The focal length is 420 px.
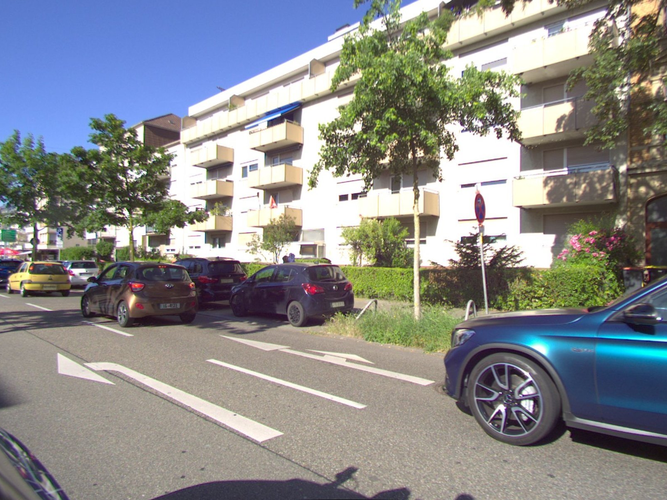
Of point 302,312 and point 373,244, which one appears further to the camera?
point 373,244

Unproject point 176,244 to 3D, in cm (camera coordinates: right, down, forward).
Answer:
(-1495, -51, 4028)

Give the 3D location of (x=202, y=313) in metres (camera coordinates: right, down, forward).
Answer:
(-3.10, 1.45, 9.99)

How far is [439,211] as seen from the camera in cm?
2084

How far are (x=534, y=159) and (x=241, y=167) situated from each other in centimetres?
2239

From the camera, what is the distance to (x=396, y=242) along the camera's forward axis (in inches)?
791

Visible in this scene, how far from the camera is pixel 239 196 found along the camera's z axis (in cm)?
3322

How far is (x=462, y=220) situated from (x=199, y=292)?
14.0 meters

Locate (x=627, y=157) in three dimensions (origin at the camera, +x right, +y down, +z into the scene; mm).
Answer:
(11232, -3456, 15474)

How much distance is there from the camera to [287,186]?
28.7 m

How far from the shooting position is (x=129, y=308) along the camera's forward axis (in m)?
9.19

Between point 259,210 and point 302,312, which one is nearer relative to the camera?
point 302,312

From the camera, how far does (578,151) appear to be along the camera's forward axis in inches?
659

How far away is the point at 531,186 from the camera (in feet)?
53.7

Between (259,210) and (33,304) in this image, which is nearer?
(33,304)

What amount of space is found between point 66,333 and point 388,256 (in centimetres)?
1397

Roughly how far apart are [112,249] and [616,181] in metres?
48.0

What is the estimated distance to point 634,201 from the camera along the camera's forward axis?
15.2m

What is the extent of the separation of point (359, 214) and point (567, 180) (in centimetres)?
1030

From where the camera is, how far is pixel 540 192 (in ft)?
53.1

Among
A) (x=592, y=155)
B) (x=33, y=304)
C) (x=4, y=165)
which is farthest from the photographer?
(x=4, y=165)

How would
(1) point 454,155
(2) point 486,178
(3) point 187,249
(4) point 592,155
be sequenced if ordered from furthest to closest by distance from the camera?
1. (3) point 187,249
2. (2) point 486,178
3. (4) point 592,155
4. (1) point 454,155

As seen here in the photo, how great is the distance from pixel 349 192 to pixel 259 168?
30.8 feet
